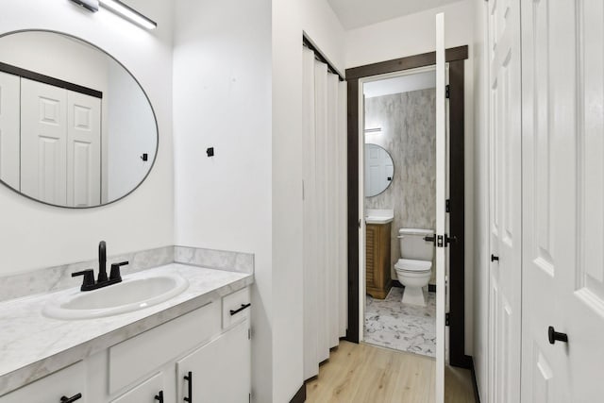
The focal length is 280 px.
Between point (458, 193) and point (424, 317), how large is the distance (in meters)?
1.46

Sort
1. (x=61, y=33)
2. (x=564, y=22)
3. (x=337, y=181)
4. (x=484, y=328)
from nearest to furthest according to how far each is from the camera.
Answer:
(x=564, y=22)
(x=61, y=33)
(x=484, y=328)
(x=337, y=181)

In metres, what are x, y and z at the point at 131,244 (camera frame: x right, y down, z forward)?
(-0.94, 0.24, 1.56)

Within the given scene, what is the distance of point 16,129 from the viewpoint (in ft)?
3.81

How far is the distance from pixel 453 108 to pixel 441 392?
1.87 m

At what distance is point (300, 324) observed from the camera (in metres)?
1.74

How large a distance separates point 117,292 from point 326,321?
144 centimetres

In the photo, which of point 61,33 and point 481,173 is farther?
point 481,173

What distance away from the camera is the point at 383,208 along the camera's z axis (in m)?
3.88

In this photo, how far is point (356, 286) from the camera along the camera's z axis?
2471 millimetres

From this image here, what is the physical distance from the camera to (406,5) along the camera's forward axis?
2191 millimetres

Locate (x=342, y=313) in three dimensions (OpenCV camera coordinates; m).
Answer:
(0.35, 0.97, 2.44)

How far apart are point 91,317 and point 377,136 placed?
372 centimetres

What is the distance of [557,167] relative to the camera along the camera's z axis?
57cm

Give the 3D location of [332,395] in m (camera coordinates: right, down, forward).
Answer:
(0.20, 1.24, 1.81)

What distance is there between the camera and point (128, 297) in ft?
4.40

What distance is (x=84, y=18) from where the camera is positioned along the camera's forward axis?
1357 millimetres

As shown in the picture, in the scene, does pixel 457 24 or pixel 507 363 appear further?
pixel 457 24

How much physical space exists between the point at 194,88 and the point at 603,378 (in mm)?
1931

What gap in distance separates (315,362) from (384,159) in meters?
2.76

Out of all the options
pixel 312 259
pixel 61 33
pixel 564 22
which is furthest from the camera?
pixel 312 259

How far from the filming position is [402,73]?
2348 millimetres

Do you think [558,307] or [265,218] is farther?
[265,218]
